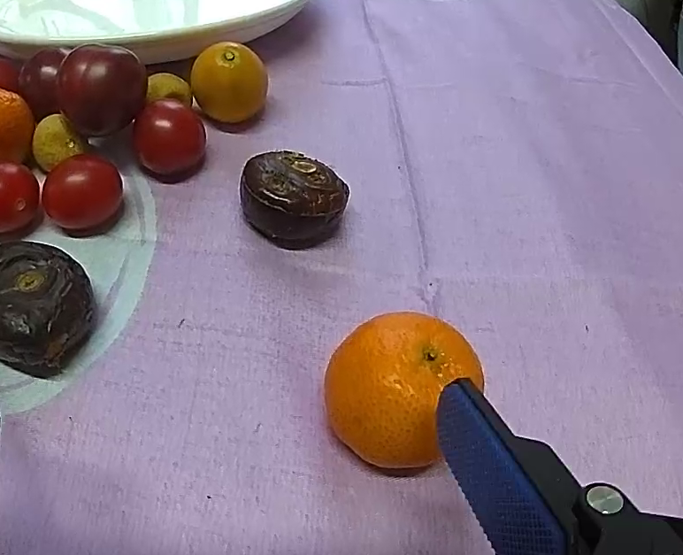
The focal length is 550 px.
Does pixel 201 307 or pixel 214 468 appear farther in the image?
pixel 201 307

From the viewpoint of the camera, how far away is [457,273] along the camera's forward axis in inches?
8.26

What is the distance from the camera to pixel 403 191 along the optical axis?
0.236 m

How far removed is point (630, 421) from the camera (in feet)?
0.580

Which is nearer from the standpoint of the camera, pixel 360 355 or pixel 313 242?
pixel 360 355

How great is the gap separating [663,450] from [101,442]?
7.66 inches

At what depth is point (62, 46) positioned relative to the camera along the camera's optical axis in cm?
21.8

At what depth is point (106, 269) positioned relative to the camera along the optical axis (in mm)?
186

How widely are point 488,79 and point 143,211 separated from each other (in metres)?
0.219

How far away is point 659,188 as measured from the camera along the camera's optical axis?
0.890 feet

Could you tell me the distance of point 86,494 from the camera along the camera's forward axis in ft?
0.443

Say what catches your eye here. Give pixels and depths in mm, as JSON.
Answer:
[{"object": "lone orange", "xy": [400, 389], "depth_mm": 139}, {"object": "cherry tomatoes", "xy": [84, 193], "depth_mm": 183}]

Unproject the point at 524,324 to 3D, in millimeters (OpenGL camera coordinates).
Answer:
(70, -18, -198)

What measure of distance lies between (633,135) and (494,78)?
98 mm

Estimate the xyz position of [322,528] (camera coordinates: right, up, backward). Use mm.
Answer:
(-2, -70, -143)

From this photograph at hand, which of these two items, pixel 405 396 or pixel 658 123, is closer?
pixel 405 396

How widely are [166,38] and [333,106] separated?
0.297 ft

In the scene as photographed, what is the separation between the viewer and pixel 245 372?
170 millimetres
